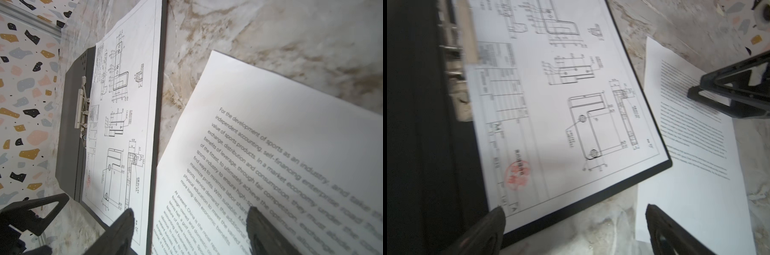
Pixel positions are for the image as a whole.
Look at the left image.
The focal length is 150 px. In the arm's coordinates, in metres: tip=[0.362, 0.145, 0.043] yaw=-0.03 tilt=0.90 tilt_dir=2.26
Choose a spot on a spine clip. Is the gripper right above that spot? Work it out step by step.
Spine clip: at (81, 107)
Where the gripper would land: (211, 204)
Offset right in the picture ≈ -0.271 m
Offset up in the picture ≈ 0.123 m
Picture right, in the arm's axes = (cos(yaw), sin(yaw)) = (cos(-0.03), sin(-0.03)) = (1.000, -0.030)
Picture up, in the arm's axes = (-sin(yaw), cos(yaw)) = (0.030, 1.000)
Move = offset right × picture right + offset up × picture up = -0.271 × (1.000, -0.030) + 0.123 × (0.030, 1.000) = (-0.267, 0.131) m
Goal = tip + move = (0.362, 0.145) + (-0.267, 0.131) = (0.095, 0.276) m
Distance to move = √((-0.267)² + 0.131²) = 0.297 m
Lined up (within 0.02 m)? 0.297 ≥ 0.02, so no
